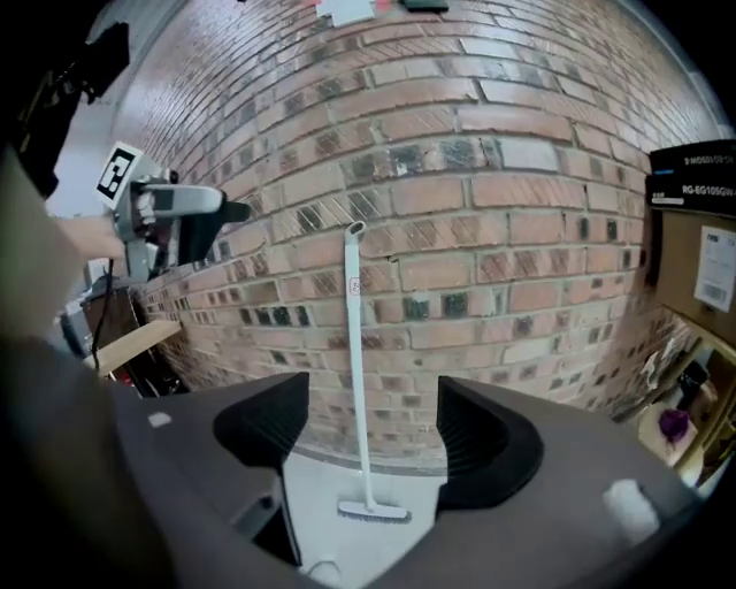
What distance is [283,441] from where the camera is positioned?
0.204ft

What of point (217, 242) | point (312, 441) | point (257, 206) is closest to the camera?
point (257, 206)

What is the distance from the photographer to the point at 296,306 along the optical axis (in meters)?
0.347

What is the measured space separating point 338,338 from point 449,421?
0.298 metres

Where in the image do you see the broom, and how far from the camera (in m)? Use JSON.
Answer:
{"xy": [358, 381], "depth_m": 0.293}

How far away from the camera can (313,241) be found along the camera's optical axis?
0.295 m

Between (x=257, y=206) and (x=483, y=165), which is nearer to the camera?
(x=483, y=165)

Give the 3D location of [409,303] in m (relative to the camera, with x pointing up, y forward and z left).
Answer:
(-0.018, 0.291, -0.068)

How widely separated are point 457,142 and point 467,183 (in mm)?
67

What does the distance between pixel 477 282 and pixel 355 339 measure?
0.223 m

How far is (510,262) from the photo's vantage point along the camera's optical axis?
0.763ft

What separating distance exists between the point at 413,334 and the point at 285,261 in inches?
11.03

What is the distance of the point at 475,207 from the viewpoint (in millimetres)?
222

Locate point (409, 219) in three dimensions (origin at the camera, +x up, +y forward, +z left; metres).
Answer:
(0.112, 0.250, -0.061)

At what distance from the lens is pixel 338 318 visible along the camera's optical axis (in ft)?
1.090

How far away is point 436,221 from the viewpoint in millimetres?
242

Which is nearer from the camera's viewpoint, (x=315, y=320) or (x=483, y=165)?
(x=483, y=165)

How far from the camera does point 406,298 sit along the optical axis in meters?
0.290
